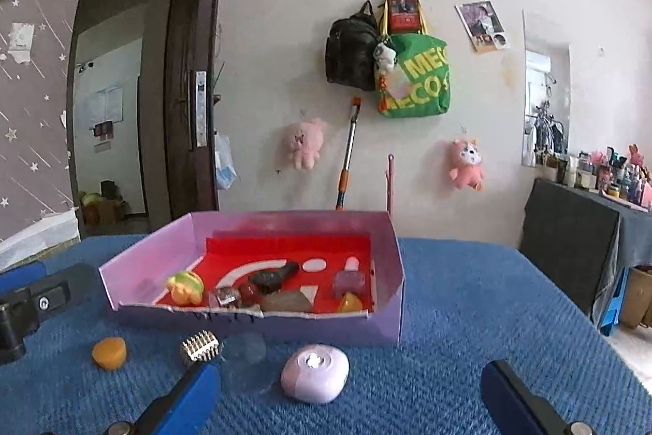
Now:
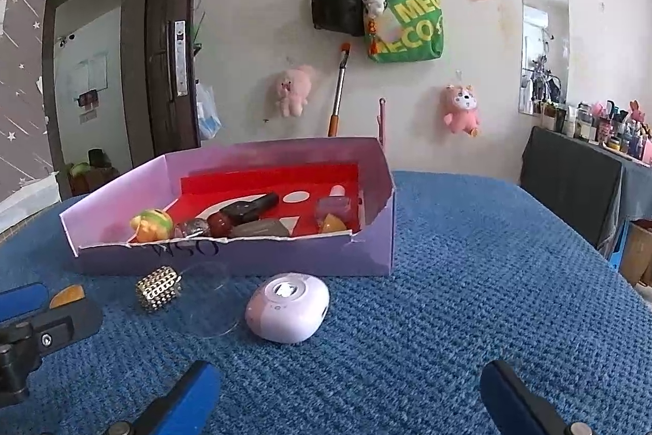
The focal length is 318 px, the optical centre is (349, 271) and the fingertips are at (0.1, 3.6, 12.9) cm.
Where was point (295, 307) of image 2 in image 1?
[323, 375]
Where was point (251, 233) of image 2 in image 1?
[280, 307]
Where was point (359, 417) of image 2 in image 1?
out of view
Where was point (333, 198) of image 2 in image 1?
[349, 272]
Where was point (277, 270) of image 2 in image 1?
[305, 341]
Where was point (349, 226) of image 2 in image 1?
[365, 304]
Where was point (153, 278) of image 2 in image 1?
[195, 341]
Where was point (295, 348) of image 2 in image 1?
[322, 407]
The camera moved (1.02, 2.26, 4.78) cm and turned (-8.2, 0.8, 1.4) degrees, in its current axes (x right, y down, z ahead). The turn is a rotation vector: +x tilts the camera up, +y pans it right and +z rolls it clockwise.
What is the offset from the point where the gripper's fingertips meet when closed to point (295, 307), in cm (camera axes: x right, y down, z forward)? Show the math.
Same point in image 1: (323, 375)
Lens distortion: small
With the camera's turn undone = (323, 375) rotated by (8.2, -0.8, -1.4) degrees = (321, 327)
Shift in x = 321 - 295 = 26 px
Pixels from centre = 321 - 349 = -28 px
Depth = (focal length * move right - pixels from centre * move ahead) / shift = (318 * 1.02 - (-28) * 4.78) / 26 = (324.36 - (-133.84)) / 26 = 458.2 / 26 = 17.6 cm
Right of the camera = (x - centre x) * depth / focal length = (295 - 349) * 17.6 / 318 = -3.0 cm
Down from the camera = (y - centre y) * depth / focal length = (307 - 271) * 17.6 / 318 = 2.0 cm
From the fingertips = (right, down, depth) - fingertips = (-3.0, 2.0, 17.6) - (0.1, 3.6, 12.9) = (-3.1, -1.6, 4.7) cm
Would the fingertips close on that exact spot? no
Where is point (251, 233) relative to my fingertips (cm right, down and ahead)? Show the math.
Same point in image 1: (280, 307)
Lens distortion: too large to triangulate
Estimated depth ~ 26.1 cm
Right of the camera ~ -8.3 cm
Down from the camera ~ -3.2 cm
From the fingertips = (right, down, depth) - fingertips = (-8.3, -3.2, 26.1) - (0.1, 3.6, 12.9) = (-8.4, -6.8, 13.2) cm
Would the fingertips close on that exact spot? no
